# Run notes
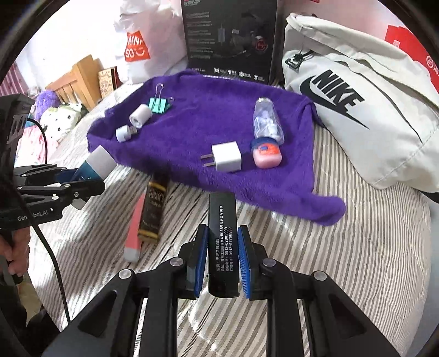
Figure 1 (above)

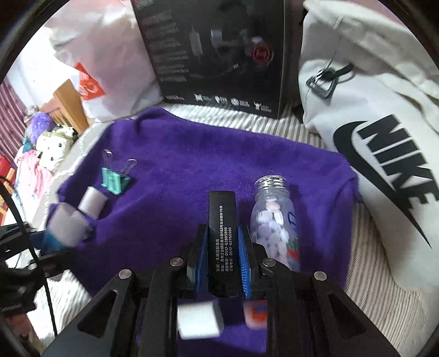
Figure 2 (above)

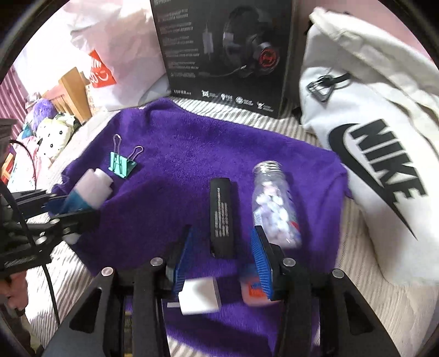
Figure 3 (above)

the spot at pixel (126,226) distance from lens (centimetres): 16.0
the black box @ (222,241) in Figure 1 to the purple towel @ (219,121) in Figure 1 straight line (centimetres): 19.5
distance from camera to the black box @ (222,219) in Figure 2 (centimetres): 12.1
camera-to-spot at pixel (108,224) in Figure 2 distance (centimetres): 16.2
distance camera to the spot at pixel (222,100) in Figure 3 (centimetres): 25.7
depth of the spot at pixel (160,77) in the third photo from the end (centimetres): 29.6
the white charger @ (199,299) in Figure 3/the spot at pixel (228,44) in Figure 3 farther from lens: spot at pixel (228,44) in Figure 3
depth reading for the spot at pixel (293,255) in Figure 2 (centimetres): 9.8
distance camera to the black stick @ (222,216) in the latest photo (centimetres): 15.0
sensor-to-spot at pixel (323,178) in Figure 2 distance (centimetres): 14.0
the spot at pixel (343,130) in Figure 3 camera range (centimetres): 13.5
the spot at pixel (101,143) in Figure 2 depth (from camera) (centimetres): 20.8
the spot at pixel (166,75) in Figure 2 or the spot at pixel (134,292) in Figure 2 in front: spot at pixel (134,292) in Figure 2
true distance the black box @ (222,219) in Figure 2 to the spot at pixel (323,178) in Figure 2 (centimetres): 10.2
